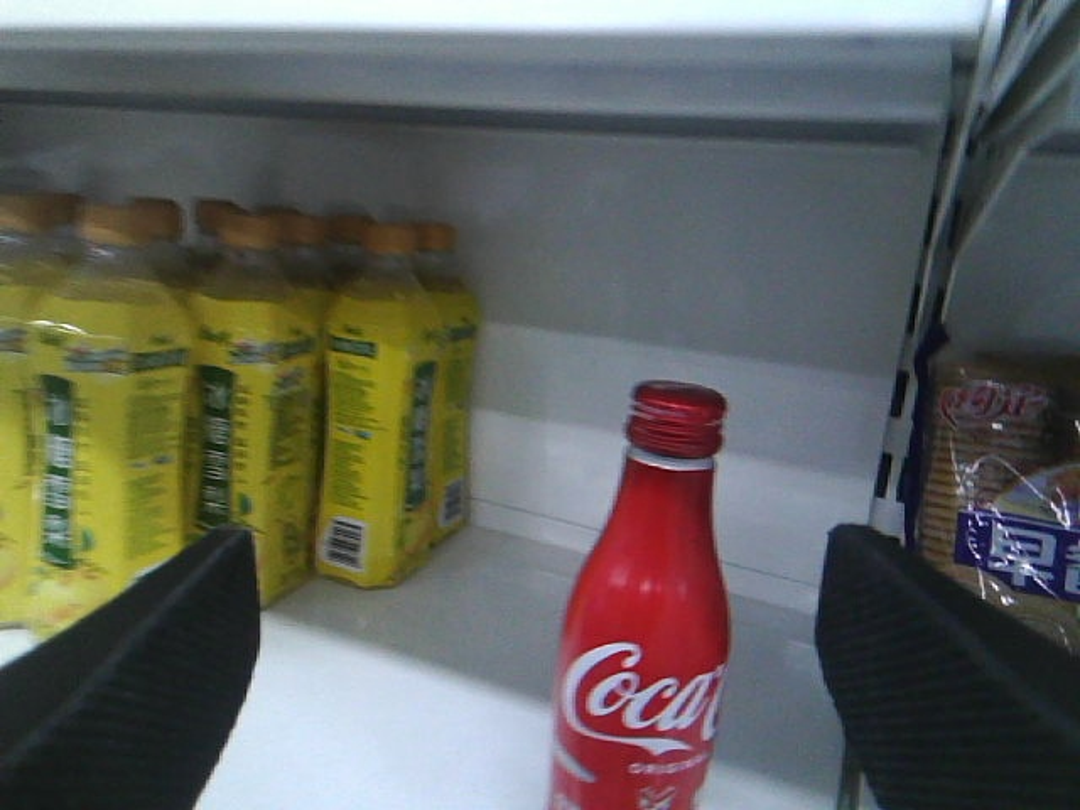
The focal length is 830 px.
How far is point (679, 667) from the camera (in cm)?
24.2
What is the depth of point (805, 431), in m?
0.506
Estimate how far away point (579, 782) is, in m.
0.256
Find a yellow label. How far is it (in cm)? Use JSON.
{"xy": [257, 361], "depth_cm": 43.1}
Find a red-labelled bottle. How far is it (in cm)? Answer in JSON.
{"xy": [647, 628], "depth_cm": 24.2}
